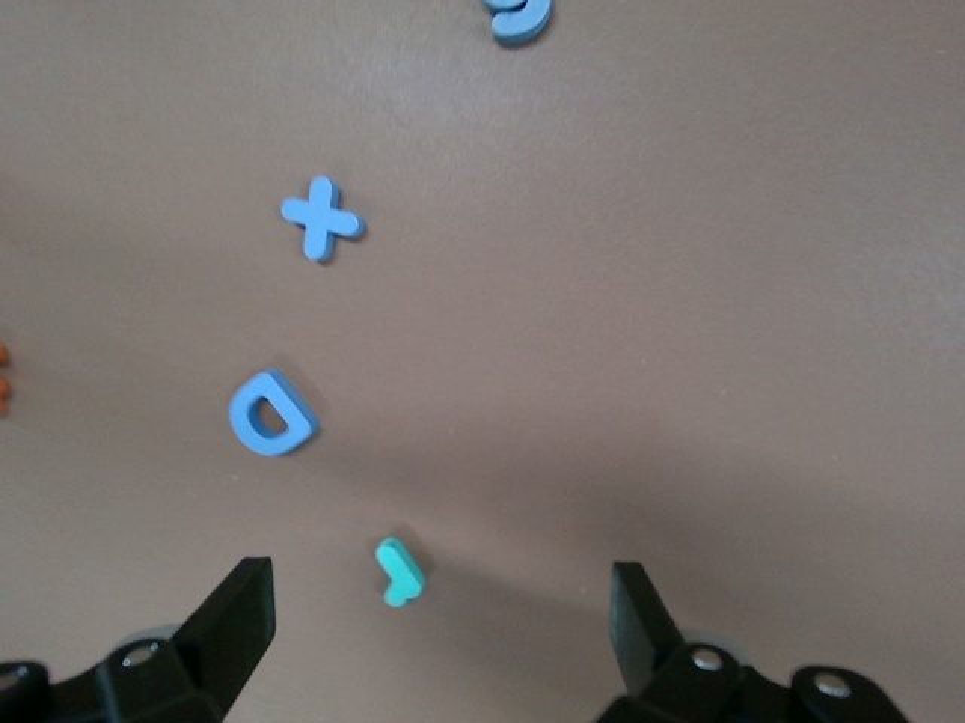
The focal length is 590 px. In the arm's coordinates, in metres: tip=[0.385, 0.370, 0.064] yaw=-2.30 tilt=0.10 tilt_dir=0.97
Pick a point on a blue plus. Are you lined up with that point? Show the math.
Blue plus: at (320, 219)
Where the gripper would land: (476, 487)
Offset right in the image: about -0.056 m
Offset up in the image: about 0.107 m
Image right, in the arm's axes = (cos(yaw), sin(yaw)) = (cos(-2.30), sin(-2.30)) = (-0.666, -0.746)
Image up, in the arm's axes = (-sin(yaw), cos(yaw)) = (0.746, -0.666)
Move = offset right * image right + offset up * image up = -0.056 * (-0.666, -0.746) + 0.107 * (0.746, -0.666) = (0.117, -0.029) m
New position = tip + move = (0.385, 0.370) + (0.117, -0.029) = (0.502, 0.341) m
Length of the move = sqrt(0.117^2 + (-0.029)^2) = 0.121 m
Lined up (within 0.02 m)? 0.121 >= 0.02, so no
